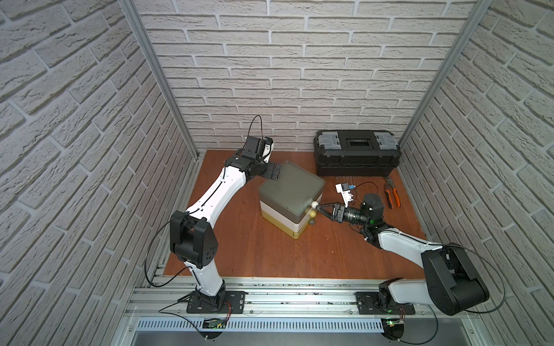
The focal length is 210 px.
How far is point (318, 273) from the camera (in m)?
0.82
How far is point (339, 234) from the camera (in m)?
0.93
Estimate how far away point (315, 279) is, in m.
0.83
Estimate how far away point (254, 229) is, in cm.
94.0
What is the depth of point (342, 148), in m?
1.02
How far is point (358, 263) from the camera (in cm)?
85.6
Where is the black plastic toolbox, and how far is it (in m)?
(371, 143), 1.043 m
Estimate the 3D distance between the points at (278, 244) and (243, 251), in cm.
14.9
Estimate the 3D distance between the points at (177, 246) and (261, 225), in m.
0.49
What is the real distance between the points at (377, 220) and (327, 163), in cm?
40.9
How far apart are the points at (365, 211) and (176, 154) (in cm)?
93.2
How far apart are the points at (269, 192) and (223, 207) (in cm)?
28.6
